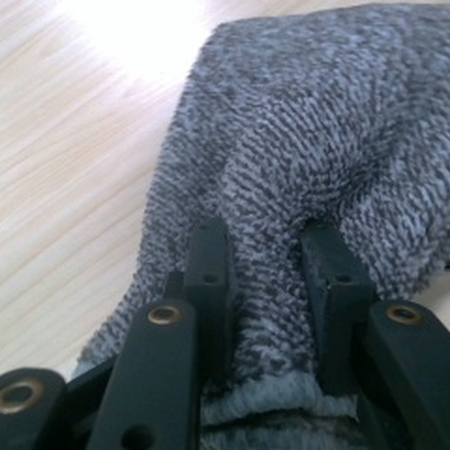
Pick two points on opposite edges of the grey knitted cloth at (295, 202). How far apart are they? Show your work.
Real size ≈ 7.9 cm
Opposite edges: (162, 151), (444, 260)
Size in pixels = √((444 − 162)² + (260 − 151)²) = 302 px
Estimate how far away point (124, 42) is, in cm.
23.3
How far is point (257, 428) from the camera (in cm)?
8.3
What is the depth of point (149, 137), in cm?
20.1
